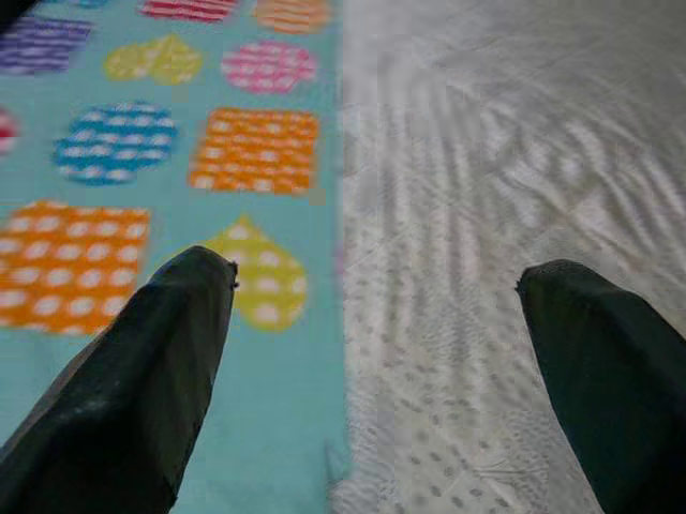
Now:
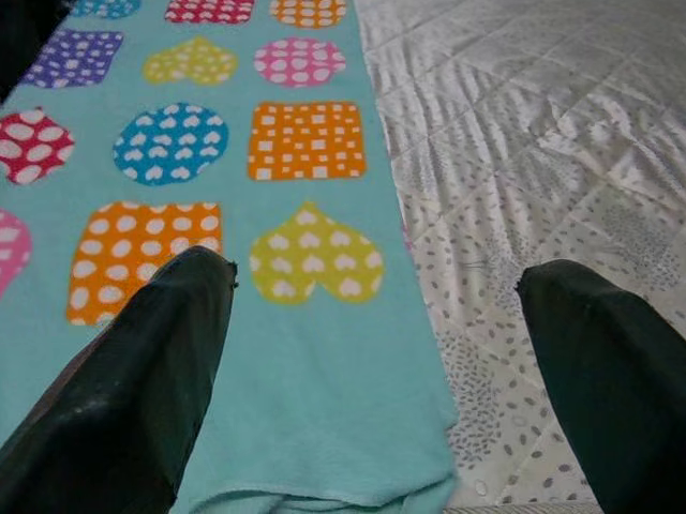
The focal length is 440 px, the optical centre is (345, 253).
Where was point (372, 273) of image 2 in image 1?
[294, 300]
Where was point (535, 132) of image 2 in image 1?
[501, 160]
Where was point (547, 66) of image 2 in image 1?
[527, 91]
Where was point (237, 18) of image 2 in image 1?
[213, 17]
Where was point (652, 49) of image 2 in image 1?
[643, 82]
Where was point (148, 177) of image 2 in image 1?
[83, 176]
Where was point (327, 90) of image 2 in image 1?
[289, 99]
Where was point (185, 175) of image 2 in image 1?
[122, 177]
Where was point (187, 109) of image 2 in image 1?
[139, 108]
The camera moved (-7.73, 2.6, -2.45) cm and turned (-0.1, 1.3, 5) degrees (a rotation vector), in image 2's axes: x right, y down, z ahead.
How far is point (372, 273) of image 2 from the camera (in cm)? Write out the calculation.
In image 1: (294, 300)
Lens distortion: small
Corrected for the turn = (294, 300) rotated by (0.1, -1.3, -5) degrees = (288, 304)
Disparity in x = 288 - 372 = -84 px
Pixels from centre = 288 - 345 = -57 px
Depth = (focal length · move right - pixels from centre · move ahead) / disparity = (440 · (-7.73) - (-57) · (-2.45)) / (-84) = (-3401.2 - 139.65) / (-84) = -3540.85 / (-84) = 42.2 cm
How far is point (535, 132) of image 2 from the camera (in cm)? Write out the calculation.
In image 1: (501, 160)
Lens distortion: small
Corrected for the turn = (501, 160) rotated by (0.1, -1.3, -5) degrees = (481, 147)
Disparity in x = 481 - 535 = -54 px
Pixels from centre = 481 - 345 = 136 px
Depth = (focal length · move right - pixels from centre · move ahead) / disparity = (440 · (-7.73) - 136 · (-2.45)) / (-54) = (-3401.2 - (-333.2)) / (-54) = -3068 / (-54) = 56.8 cm
